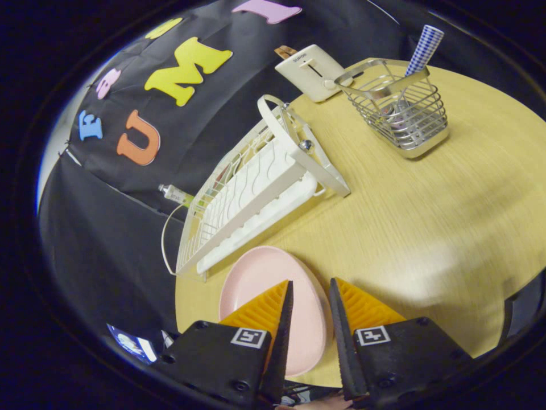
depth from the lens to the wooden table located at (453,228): 3.2 inches
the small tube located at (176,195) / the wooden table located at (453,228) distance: 31.6 inches
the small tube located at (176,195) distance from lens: 26.7 inches
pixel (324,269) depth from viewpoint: 6.3 inches
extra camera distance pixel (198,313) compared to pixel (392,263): 9.7 inches
